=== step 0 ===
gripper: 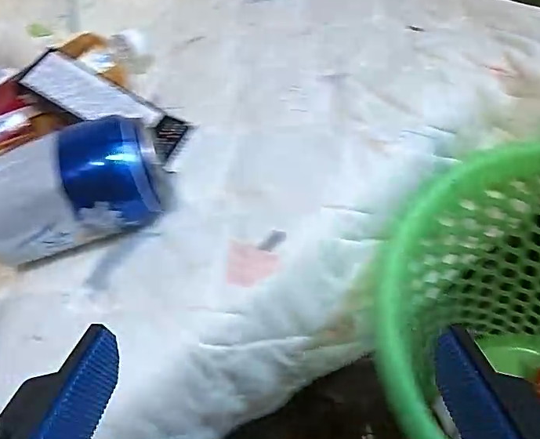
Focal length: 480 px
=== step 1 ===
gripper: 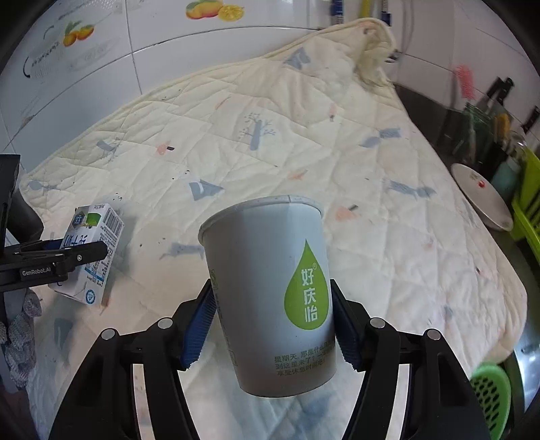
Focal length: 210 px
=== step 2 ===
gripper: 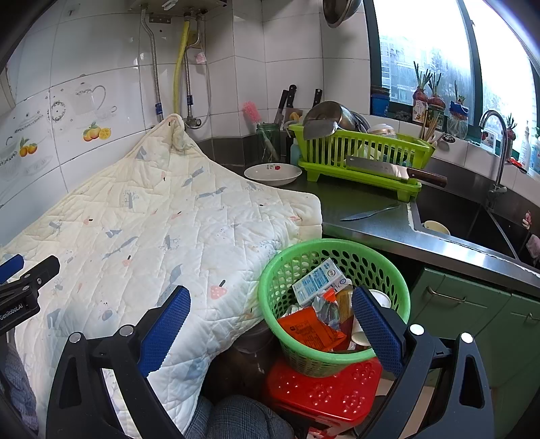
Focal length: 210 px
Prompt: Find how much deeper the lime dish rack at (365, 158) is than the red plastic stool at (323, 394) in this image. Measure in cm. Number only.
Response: 14.1

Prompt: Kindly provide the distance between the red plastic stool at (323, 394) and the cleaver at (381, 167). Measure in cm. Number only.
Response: 59.1

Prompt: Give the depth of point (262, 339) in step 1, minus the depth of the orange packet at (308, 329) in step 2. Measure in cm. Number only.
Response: -21.2

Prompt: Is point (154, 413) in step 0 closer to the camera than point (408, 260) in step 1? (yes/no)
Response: no

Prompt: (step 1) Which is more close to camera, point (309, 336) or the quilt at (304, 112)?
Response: point (309, 336)

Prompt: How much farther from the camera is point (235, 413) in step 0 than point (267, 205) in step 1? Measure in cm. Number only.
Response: 19.1

